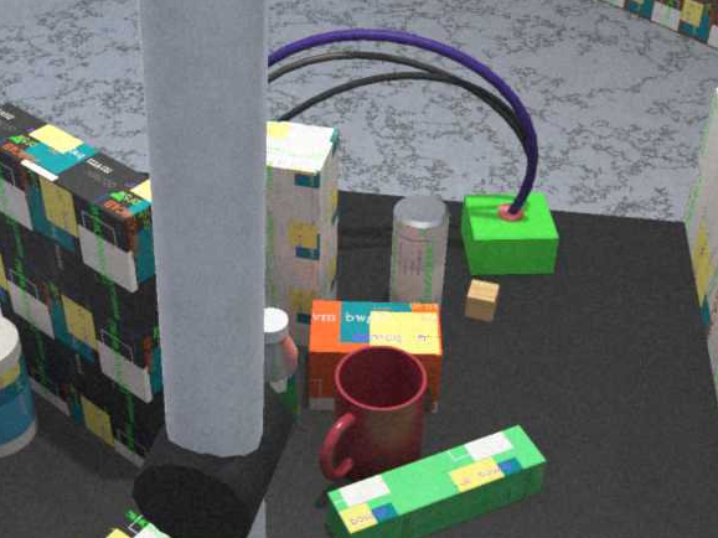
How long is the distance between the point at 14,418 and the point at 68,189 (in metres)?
0.256

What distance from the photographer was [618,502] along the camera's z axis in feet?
3.076

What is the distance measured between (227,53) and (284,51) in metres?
0.535

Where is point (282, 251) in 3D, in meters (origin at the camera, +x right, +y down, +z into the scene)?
(-0.071, -0.017, 1.006)

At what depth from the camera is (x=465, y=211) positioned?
119.1cm

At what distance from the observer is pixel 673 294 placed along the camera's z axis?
1152mm

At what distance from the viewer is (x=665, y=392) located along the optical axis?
3.413ft

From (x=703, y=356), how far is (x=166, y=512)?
60.3 centimetres

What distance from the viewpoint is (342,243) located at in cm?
120.7

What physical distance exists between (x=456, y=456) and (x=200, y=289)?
0.397m

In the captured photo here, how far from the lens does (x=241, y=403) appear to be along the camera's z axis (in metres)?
0.658

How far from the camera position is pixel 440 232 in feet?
3.374

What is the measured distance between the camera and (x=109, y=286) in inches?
32.47

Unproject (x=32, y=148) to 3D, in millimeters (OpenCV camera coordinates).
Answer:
(-252, -93, 833)

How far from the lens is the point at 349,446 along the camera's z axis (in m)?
0.921

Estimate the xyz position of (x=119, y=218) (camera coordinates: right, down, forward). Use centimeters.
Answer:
(-17.0, -3.6, 76.6)
